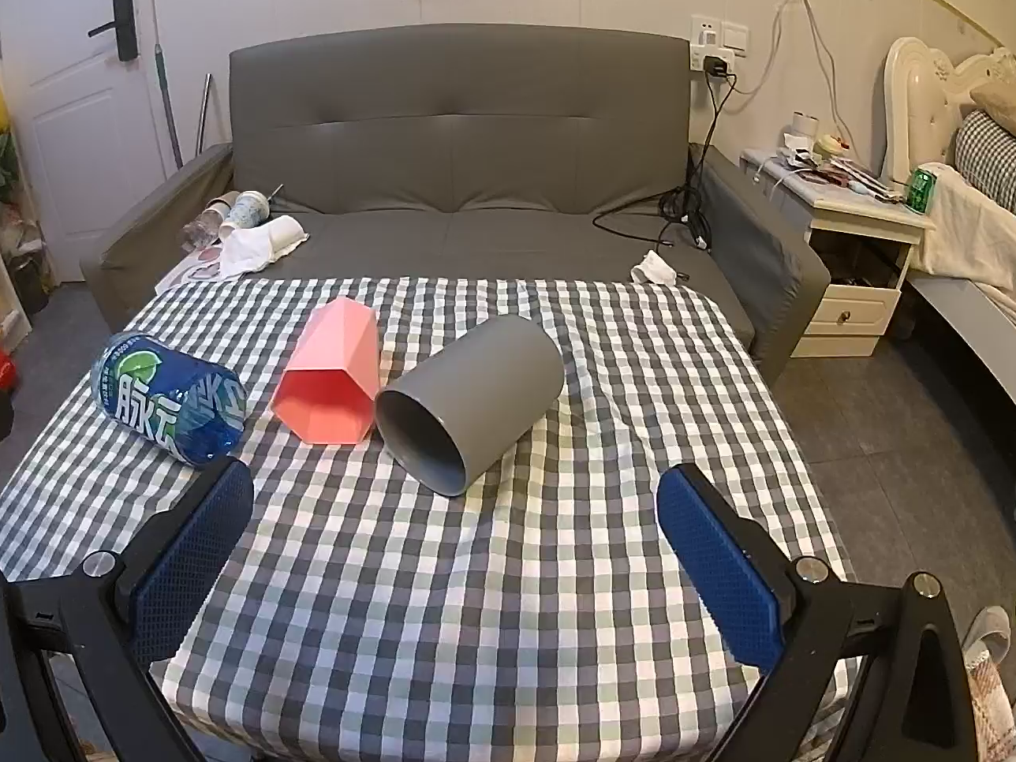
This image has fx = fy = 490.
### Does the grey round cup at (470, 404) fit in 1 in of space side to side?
No

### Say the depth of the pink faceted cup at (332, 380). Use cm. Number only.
29.8

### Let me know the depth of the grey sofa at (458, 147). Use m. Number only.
1.090

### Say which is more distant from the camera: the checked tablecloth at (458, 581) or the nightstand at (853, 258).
nightstand

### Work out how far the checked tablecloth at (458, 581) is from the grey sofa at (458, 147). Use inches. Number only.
40.3

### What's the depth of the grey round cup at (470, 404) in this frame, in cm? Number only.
24.4

